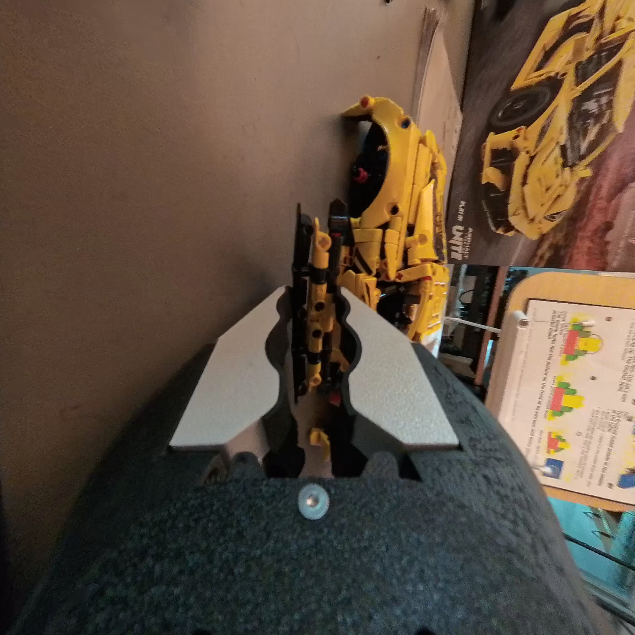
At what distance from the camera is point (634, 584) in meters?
2.855

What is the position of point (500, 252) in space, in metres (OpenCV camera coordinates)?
(0.292, -0.104, 0.425)

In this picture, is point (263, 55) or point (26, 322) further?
point (263, 55)

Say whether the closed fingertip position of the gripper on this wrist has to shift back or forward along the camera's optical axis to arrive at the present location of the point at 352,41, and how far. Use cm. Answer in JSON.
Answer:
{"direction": "forward", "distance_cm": 1.9}

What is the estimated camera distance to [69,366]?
85 millimetres

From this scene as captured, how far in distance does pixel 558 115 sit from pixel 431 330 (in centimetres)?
38.9

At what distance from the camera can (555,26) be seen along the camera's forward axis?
0.331 metres

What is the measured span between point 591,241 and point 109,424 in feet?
1.796

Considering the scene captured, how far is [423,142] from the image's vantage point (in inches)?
6.64

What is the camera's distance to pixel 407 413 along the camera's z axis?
70 millimetres

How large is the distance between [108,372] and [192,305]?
3.8 centimetres

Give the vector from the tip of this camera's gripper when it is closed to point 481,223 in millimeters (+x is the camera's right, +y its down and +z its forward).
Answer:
(263, -136, 275)

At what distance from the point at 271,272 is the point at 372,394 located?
3.83 inches

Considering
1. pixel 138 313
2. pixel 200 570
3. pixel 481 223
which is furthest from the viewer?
pixel 481 223

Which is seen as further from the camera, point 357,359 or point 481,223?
point 481,223

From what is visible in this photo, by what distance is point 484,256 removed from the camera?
43.8cm

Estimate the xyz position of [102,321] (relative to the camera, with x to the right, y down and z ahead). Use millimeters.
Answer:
(-72, 2, 90)

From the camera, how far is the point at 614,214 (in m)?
0.349

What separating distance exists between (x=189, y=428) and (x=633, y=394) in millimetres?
573

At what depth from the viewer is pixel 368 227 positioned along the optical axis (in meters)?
0.166

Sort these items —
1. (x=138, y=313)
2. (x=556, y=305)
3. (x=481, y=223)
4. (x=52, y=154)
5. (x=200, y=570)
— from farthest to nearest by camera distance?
(x=481, y=223) > (x=556, y=305) > (x=138, y=313) > (x=52, y=154) > (x=200, y=570)

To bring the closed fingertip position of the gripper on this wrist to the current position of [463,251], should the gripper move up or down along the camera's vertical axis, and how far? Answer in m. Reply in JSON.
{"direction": "up", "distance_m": 0.097}

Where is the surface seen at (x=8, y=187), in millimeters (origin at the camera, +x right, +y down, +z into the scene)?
(-80, -34, 69)

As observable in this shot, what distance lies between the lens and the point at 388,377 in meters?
0.081

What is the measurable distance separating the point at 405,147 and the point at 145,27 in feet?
0.423

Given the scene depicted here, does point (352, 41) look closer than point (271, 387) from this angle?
No

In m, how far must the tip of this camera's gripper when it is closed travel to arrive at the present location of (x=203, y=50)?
0.109
